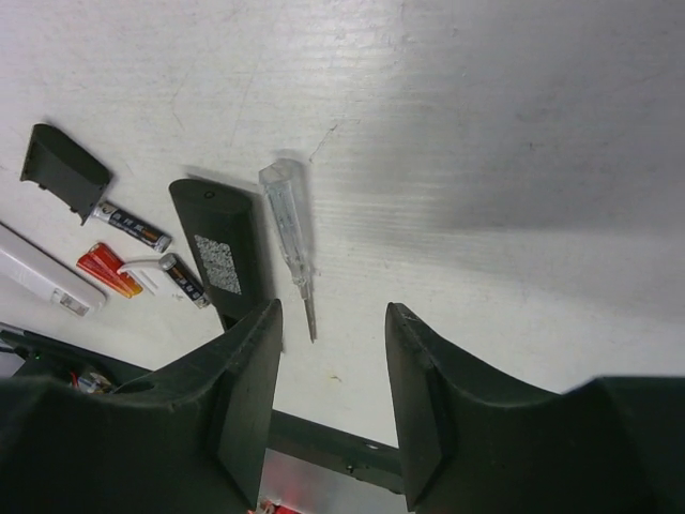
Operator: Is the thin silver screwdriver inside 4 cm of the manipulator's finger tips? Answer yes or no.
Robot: No.
